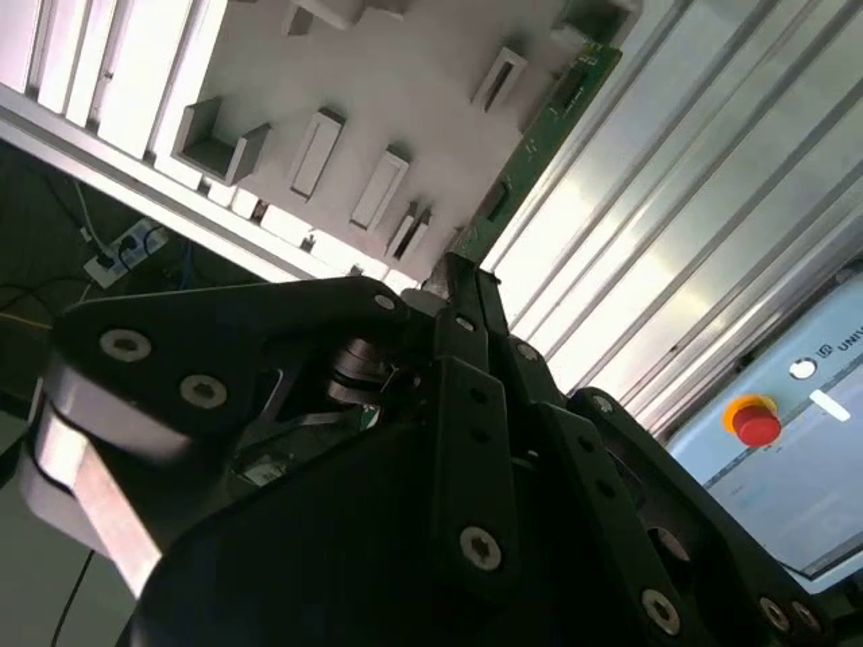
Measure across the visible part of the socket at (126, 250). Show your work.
True size ≈ 7.3 cm
Edge pixels: (117, 239), (137, 264)
Size in the image = √((137 - 117)² + (264 - 239)²) = 32 px
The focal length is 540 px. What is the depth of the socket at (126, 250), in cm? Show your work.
Depth = focal length · true size / size in the image = 540 · 7.3 / 32 = 123.2 cm
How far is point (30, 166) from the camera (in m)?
1.211
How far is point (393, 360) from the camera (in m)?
0.115
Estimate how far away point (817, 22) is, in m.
0.298
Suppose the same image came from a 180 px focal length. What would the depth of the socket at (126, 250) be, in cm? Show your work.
Depth = focal length · true size / size in the image = 180 · 7.3 / 32 = 41.1 cm
